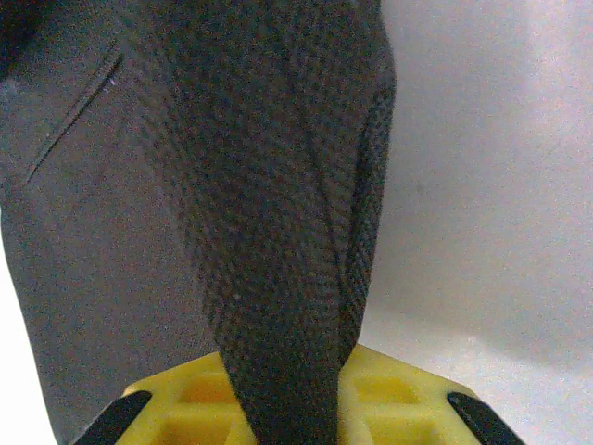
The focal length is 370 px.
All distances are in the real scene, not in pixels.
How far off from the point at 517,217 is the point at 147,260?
125mm

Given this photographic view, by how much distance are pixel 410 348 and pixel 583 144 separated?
6.7 centimetres

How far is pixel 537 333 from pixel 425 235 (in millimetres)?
32

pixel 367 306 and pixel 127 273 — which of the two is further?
pixel 127 273

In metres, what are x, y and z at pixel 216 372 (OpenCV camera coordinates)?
(-0.015, 0.030, 0.072)

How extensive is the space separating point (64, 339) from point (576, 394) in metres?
0.23

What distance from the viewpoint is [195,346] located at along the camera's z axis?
13.9 centimetres

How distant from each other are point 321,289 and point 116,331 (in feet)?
0.49

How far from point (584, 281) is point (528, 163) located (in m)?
0.03

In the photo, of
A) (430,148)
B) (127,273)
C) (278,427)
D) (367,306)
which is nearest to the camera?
(278,427)

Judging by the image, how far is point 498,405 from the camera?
9.3cm

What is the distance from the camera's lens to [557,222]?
71 millimetres

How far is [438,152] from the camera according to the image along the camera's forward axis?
0.264ft

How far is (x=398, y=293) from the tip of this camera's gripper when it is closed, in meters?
0.03

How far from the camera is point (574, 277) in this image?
72mm

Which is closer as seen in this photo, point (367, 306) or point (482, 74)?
point (482, 74)

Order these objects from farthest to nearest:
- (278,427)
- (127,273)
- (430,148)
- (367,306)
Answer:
(127,273), (367,306), (430,148), (278,427)

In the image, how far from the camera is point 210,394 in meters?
0.07

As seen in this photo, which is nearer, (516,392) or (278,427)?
(278,427)

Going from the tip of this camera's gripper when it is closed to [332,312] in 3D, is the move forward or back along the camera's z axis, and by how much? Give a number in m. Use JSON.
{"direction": "back", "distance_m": 0.035}

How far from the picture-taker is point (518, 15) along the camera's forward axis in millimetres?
63

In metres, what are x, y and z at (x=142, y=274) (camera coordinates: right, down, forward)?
(-0.062, 0.021, 0.147)

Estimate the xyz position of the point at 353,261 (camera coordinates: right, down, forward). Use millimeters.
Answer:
(11, 8, 71)

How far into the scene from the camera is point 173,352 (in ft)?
0.48

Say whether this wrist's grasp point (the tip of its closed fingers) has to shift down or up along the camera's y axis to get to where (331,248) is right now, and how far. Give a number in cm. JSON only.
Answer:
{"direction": "up", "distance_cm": 2.9}

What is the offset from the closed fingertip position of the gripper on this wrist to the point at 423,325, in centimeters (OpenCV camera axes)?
(3.4, -0.5, 0.5)

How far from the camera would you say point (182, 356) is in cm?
14.4
